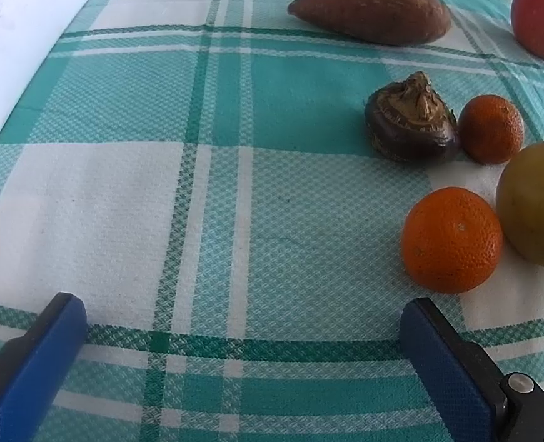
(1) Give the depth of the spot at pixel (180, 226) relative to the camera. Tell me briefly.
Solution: The z-distance from the camera to the spot at pixel (180, 226) is 13.0 cm.
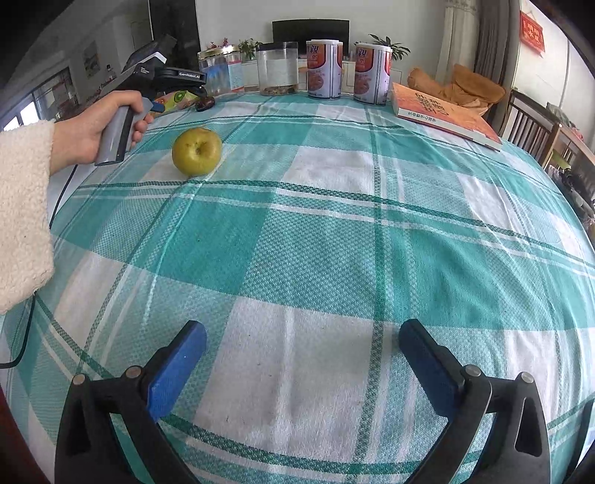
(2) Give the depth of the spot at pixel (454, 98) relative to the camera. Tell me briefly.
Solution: The z-distance from the camera to the spot at pixel (454, 98) is 115.0 cm.
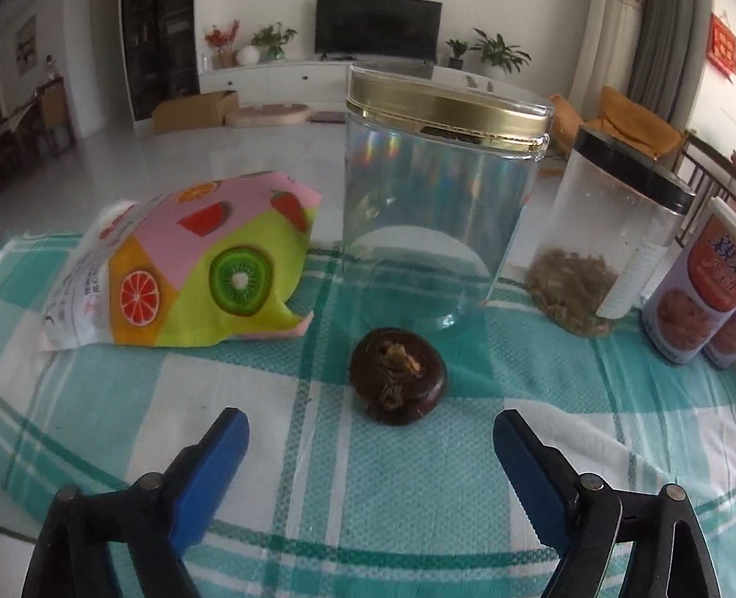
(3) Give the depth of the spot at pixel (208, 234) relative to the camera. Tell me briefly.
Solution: The z-distance from the camera to the spot at pixel (208, 234) is 15.7 cm.
